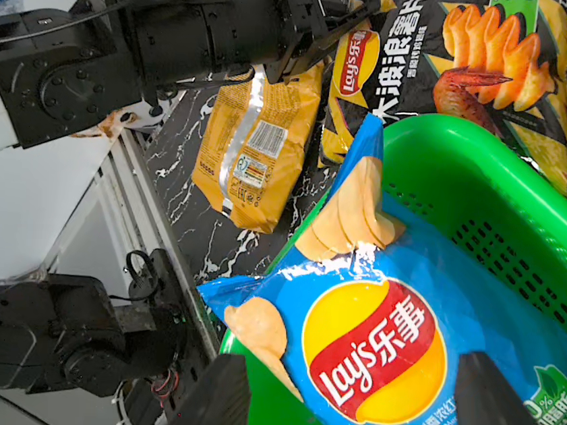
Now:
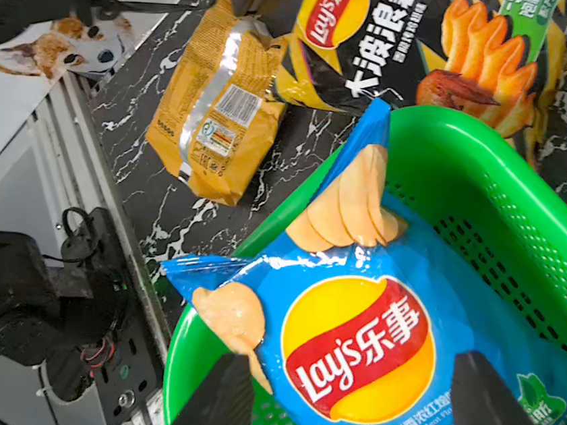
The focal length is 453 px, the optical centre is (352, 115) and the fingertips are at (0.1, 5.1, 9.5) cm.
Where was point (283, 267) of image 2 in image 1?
[296, 278]
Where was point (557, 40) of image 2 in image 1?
[553, 10]
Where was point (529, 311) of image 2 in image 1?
[556, 306]
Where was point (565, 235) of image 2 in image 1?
[563, 223]
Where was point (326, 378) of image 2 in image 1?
[347, 381]
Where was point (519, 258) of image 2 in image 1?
[538, 253]
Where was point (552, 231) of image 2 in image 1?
[551, 221]
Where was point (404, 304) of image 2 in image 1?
[408, 303]
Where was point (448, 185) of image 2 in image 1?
[460, 190]
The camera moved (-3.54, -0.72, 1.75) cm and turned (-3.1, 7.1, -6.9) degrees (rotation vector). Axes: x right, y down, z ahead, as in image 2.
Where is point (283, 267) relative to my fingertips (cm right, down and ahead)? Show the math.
Same point in image 1: (296, 278)
Lens distortion: small
With the camera's turn undone = (296, 278) rotated by (3.1, -7.1, 6.9) degrees = (221, 243)
Parallax in x = 221 - 283 = -62 px
Pixels from centre = 221 - 352 = -131 px
Depth = (focal length * move right - pixels from centre * move ahead) / parallax = (453 * (-3.54) - (-131) * 1.75) / (-62) = (-1603.62 - (-229.25)) / (-62) = -1374.37 / (-62) = 22.2 cm
Right of the camera ~ -3.4 cm
Down from the camera ~ 6.9 cm
From the fingertips = (right, down, depth) - fingertips = (-3.4, 6.9, 22.2) - (0.1, 5.1, 9.5) = (-3.5, 1.8, 12.7) cm
Between the fingers? no
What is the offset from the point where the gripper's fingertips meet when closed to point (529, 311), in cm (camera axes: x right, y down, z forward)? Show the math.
Same point in image 1: (556, 306)
Lens distortion: small
With the camera's turn undone = (556, 306) rotated by (3.1, -7.1, 6.9) degrees = (467, 289)
Parallax in x = 467 - 529 = -62 px
Pixels from centre = 467 - 352 = 115 px
Depth = (focal length * move right - pixels from centre * move ahead) / parallax = (453 * (-3.54) - 115 * 1.75) / (-62) = (-1603.62 - 201.25) / (-62) = -1804.87 / (-62) = 29.1 cm
Right of the camera ~ 11.4 cm
Down from the camera ~ 11.7 cm
From the fingertips = (right, down, depth) - fingertips = (11.4, 11.7, 29.1) - (0.1, 5.1, 9.5) = (11.3, 6.6, 19.6) cm
Between the fingers? no
